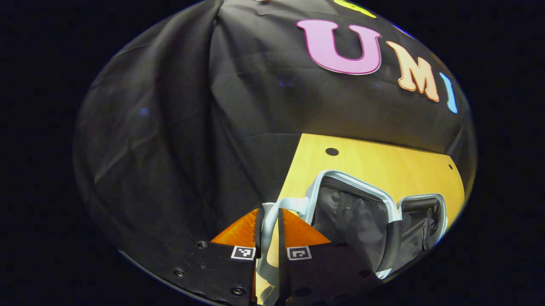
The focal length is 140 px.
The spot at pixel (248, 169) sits 74 centimeters from the camera.
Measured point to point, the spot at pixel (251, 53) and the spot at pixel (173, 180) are 61 centimeters apart.
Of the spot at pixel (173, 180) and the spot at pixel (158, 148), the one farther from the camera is the spot at pixel (173, 180).
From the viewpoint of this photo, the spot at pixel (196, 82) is 40 centimeters away.
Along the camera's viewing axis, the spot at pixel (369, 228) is 18 centimeters out.
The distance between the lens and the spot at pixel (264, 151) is 69 centimeters.
